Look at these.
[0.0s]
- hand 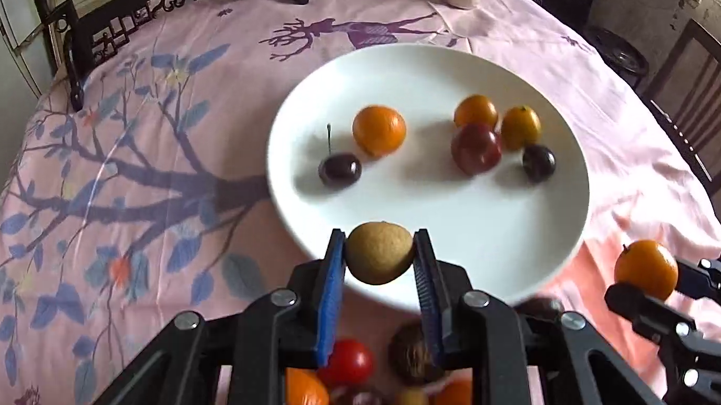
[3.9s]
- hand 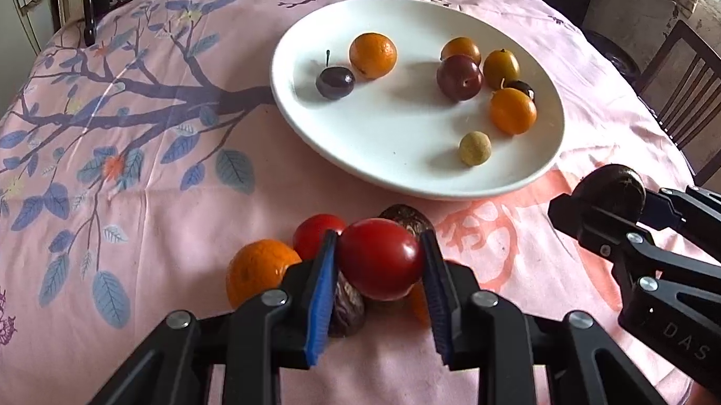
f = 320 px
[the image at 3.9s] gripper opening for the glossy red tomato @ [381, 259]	3 cm
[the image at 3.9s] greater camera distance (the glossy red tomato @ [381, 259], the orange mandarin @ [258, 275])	the orange mandarin
